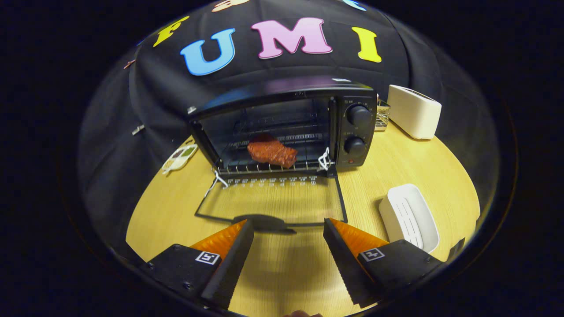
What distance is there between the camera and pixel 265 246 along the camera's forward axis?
0.190 m

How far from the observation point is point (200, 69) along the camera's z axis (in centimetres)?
47.1

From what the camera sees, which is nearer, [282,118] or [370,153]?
[370,153]

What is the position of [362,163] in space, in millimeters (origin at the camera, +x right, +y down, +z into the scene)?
(154, -2, 260)

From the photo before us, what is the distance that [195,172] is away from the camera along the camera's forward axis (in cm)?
35.9

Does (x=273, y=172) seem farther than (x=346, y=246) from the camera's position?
Yes

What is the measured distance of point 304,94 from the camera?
0.587ft

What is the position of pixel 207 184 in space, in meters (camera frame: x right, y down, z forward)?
(-0.192, 0.057, 0.314)

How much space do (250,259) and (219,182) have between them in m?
0.204

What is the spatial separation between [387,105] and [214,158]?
1.660 feet

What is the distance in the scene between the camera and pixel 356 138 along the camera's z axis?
0.219 m

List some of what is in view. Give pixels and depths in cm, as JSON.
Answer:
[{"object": "wooden bench", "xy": [396, 163], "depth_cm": 27.4}, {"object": "toaster oven", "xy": [282, 127], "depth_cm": 38.9}]

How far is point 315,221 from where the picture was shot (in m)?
0.213

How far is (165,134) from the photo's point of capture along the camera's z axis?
62.7 centimetres

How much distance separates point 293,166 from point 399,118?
0.439 meters

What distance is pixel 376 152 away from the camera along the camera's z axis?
0.310 m

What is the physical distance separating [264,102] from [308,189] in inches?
7.31

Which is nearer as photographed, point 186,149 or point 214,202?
point 214,202
